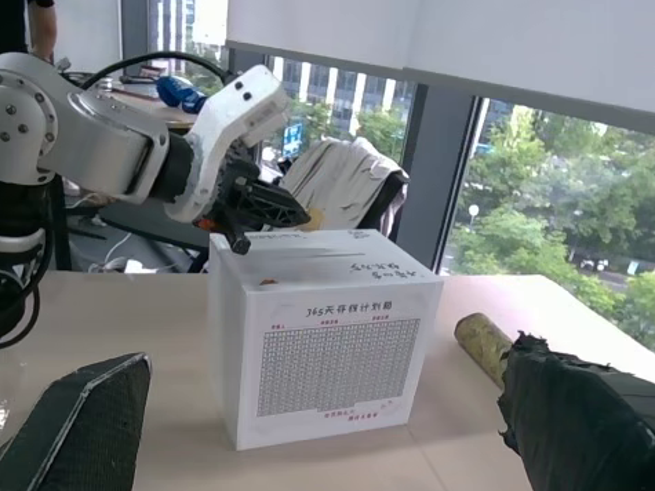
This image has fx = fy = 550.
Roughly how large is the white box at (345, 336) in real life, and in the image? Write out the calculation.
Physical size ≈ 18.9 cm
Opposite edges: (209, 342), (430, 333)
Size in pixels = √((430 - 209)² + (342 - 333)²) = 221 px
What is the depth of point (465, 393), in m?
0.535
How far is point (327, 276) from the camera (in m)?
0.417
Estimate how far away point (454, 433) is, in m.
0.481
